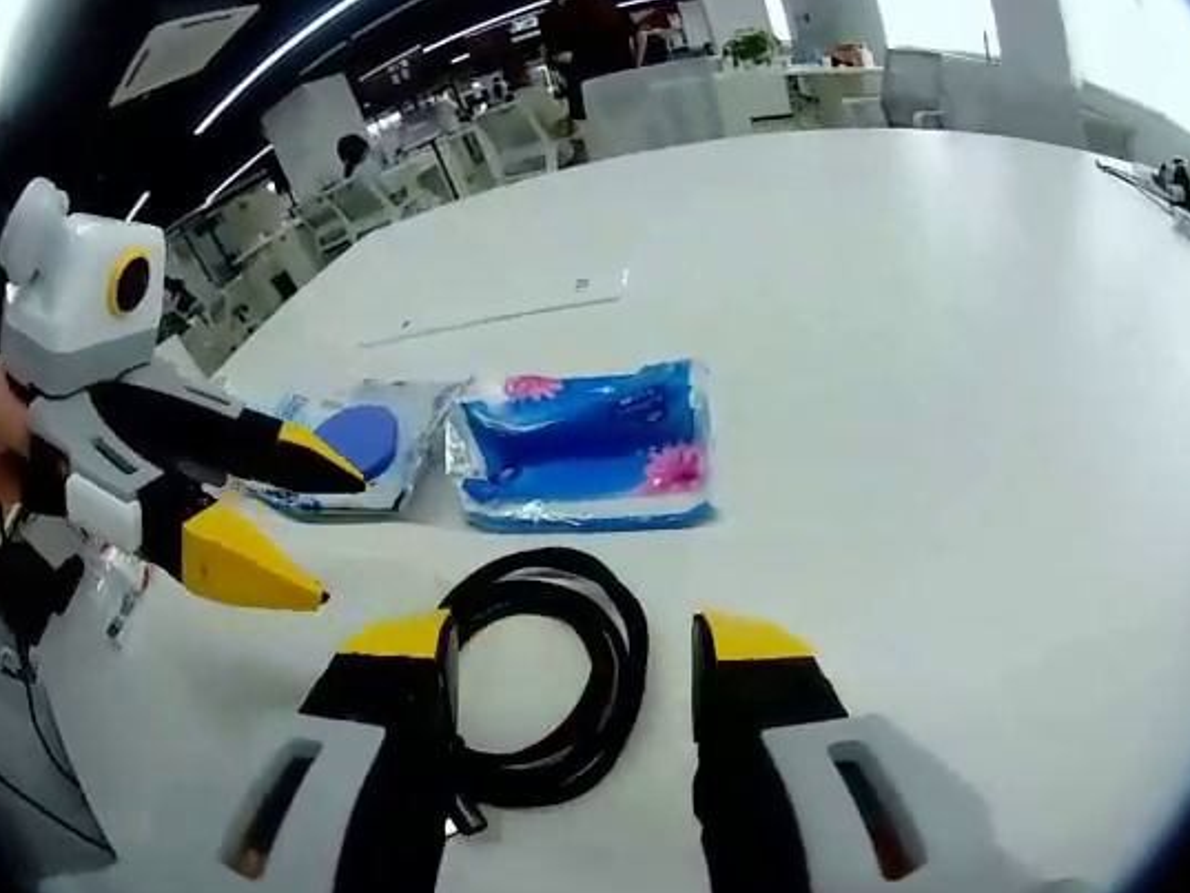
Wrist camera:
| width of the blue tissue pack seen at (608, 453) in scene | 0.136 m |
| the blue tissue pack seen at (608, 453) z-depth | 0.236 m |
